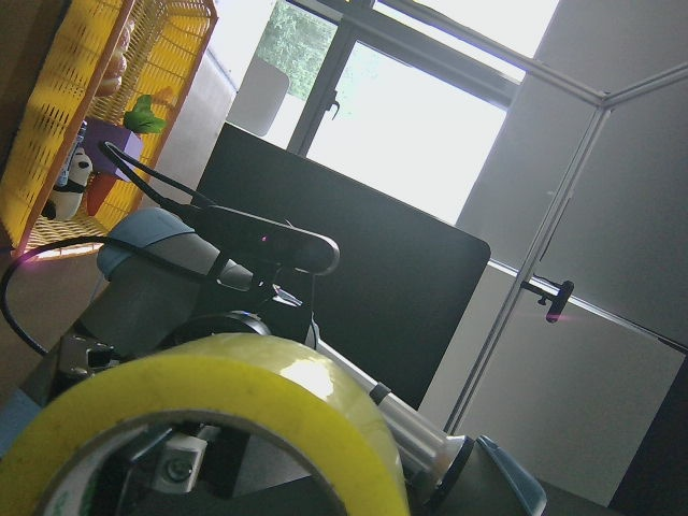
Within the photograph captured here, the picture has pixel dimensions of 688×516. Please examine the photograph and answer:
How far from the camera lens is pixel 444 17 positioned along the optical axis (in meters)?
1.298

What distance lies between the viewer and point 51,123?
527 mm

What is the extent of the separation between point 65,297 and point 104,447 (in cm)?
76.2

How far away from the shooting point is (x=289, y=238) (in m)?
0.288

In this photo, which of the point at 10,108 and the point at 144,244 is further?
the point at 10,108

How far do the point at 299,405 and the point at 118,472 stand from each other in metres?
0.078

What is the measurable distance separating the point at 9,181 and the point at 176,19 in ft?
1.200

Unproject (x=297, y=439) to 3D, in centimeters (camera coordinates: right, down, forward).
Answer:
(-1.4, 5.3, 14.8)

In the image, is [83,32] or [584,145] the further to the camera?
[584,145]

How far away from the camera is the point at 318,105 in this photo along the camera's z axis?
278.4 centimetres

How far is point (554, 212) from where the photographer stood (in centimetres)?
134.6

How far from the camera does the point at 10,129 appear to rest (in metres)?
0.530

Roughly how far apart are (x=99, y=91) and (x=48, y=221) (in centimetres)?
18.8

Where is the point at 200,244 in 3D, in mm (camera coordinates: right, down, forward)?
(-115, -13, 400)

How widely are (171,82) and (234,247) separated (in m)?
0.579

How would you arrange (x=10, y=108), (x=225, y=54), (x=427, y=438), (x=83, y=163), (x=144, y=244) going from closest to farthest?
1. (x=144, y=244)
2. (x=10, y=108)
3. (x=83, y=163)
4. (x=427, y=438)
5. (x=225, y=54)

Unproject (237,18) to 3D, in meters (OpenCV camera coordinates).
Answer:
(-0.233, -0.526, 1.084)

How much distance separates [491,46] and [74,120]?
1.115m

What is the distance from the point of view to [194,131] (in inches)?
44.80

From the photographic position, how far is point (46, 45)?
52.8 cm

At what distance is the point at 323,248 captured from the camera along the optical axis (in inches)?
11.09

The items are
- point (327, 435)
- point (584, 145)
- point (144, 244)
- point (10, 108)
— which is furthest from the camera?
point (584, 145)

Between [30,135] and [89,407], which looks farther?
[30,135]
